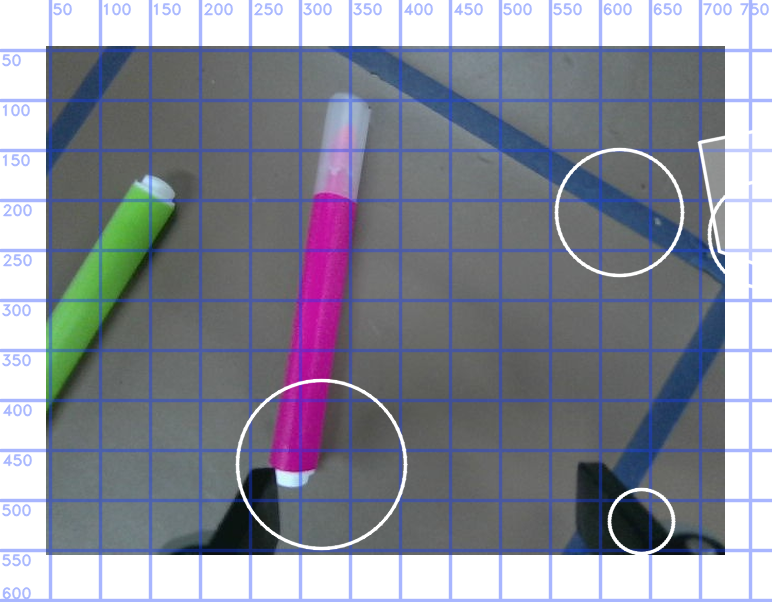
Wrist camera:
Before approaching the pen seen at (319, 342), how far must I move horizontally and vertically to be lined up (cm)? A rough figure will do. left: 3 cm, then up: 4 cm
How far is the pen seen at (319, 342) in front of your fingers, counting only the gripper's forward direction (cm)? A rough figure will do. 1 cm
